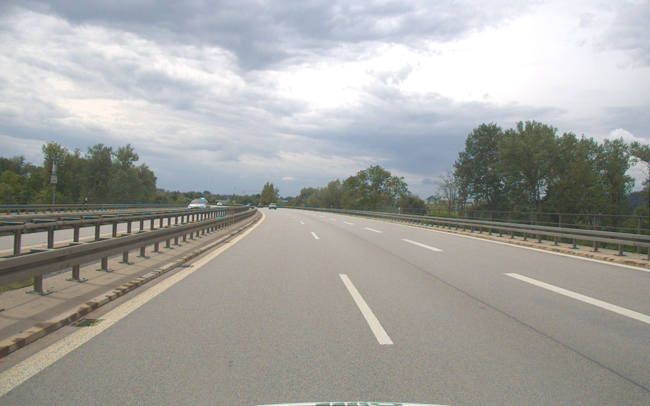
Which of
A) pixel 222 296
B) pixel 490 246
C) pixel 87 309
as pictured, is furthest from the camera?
pixel 490 246

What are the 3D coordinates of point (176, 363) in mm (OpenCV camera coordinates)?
(-1446, 1475, 5154)

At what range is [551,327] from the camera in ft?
22.7

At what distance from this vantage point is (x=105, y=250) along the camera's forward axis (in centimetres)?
947

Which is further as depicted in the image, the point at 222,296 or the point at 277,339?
the point at 222,296

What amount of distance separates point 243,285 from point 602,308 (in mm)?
5983

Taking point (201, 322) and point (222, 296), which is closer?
point (201, 322)

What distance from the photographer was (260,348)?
5741mm

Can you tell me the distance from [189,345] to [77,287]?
148 inches

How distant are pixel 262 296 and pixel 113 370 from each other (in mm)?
4031

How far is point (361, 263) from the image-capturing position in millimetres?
14345

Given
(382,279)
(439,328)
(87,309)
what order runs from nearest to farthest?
(439,328) < (87,309) < (382,279)

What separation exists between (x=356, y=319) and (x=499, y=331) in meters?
1.81

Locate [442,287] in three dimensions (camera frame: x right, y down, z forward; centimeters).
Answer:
(209, 157, 1019)

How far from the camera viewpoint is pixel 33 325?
6337mm

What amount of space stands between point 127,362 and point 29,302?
290 cm

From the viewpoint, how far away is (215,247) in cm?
1876

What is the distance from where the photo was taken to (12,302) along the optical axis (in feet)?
23.5

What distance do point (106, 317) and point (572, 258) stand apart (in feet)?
41.8

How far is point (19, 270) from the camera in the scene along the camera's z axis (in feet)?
21.9

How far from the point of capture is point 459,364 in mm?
5312

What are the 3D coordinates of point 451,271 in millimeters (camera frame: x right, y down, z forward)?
(2804, 1585, 12639)

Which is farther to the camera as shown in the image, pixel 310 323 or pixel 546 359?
pixel 310 323
